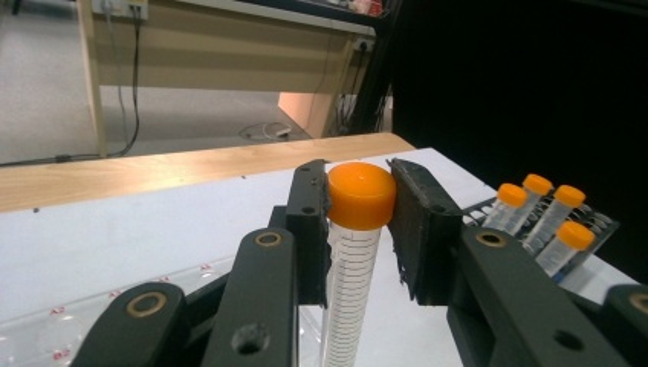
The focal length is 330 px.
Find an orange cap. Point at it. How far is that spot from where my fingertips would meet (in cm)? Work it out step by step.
Where the fingertips would meet: at (353, 189), depth ≈ 11.2 cm
Orange cap: at (361, 182), depth ≈ 9.4 cm
Forward = object depth − fingertip depth = 9.4 − 11.2 = -1.8 cm
Right of the fingertips ≈ 0.1 cm
Down from the fingertips ≈ -0.2 cm
Total distance = √(forward² + right² + down²) = √((-1.8)² + 0.1² + (-0.2)²) = 1.8 cm
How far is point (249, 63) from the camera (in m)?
1.54
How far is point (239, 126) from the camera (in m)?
2.01
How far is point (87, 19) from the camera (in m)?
1.15
